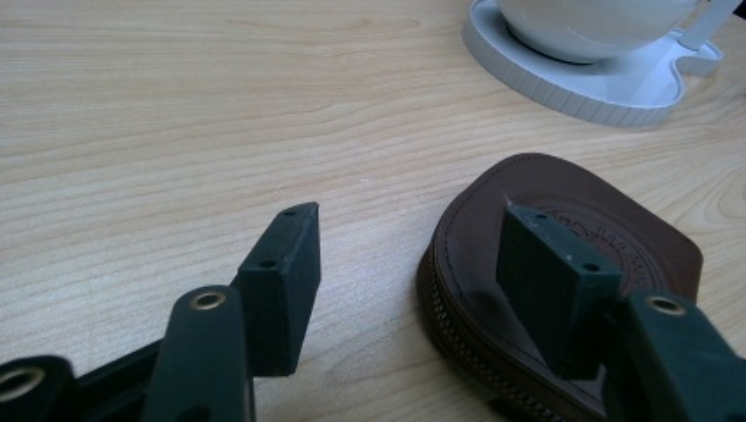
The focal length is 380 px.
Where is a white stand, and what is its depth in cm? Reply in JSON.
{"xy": [623, 92], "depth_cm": 25.8}
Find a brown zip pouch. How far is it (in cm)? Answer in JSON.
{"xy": [475, 327], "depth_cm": 10.8}
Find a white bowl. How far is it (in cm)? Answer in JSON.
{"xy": [583, 30], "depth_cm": 23.5}
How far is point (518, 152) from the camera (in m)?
0.212
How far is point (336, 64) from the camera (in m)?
0.232
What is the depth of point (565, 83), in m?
0.249
